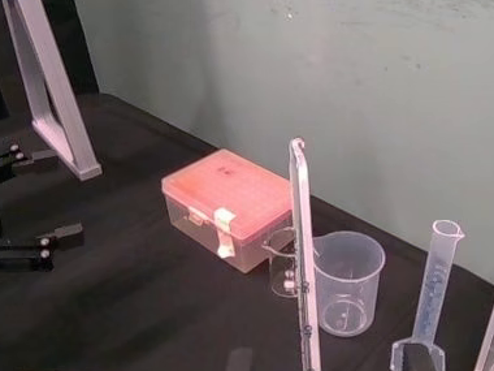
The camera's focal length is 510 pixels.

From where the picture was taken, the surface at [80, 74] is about 98 cm away.
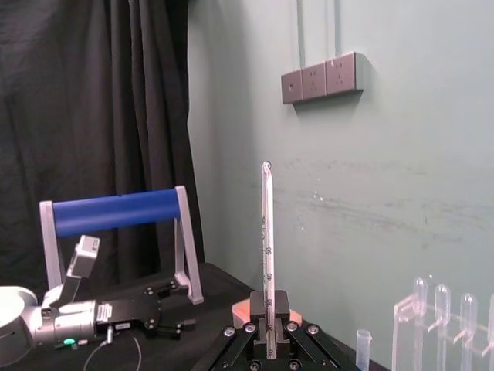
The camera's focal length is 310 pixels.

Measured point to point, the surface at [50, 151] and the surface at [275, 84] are 91 cm apart.
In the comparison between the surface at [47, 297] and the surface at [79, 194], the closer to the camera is the surface at [47, 297].
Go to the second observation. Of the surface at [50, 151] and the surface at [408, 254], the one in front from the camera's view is the surface at [408, 254].
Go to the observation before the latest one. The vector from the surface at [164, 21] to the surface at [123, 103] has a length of 40 cm.
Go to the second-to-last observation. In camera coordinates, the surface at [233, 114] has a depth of 108 cm.
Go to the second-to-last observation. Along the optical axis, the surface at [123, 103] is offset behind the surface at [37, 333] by 36 cm.
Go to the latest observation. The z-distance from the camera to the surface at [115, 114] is 114 cm.
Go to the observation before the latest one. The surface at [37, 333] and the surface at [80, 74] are 65 cm apart.
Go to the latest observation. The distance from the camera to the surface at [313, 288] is 100 cm.
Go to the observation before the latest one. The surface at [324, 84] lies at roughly 85 cm from the camera.
